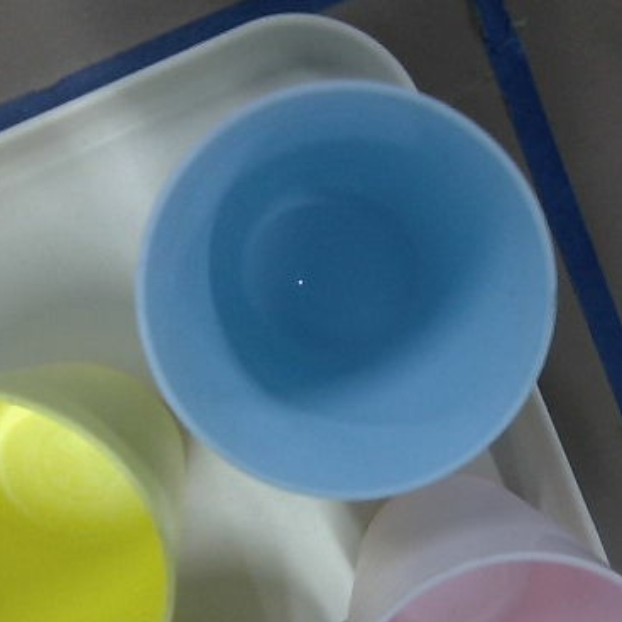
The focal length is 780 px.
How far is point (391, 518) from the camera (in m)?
0.22
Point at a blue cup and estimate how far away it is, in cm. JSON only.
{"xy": [349, 272], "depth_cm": 21.6}
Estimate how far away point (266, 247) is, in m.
0.21
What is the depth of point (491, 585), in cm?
24.6
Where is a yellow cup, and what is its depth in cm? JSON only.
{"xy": [14, 492], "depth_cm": 21.4}
